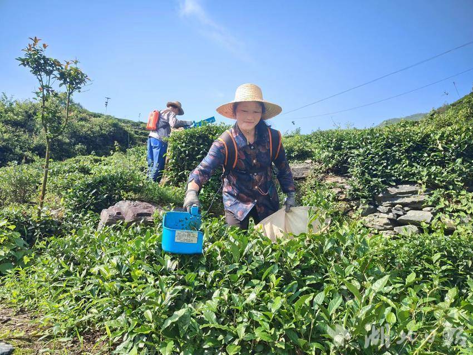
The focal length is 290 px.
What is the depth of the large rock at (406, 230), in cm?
408.2
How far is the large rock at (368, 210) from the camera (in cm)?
469.5
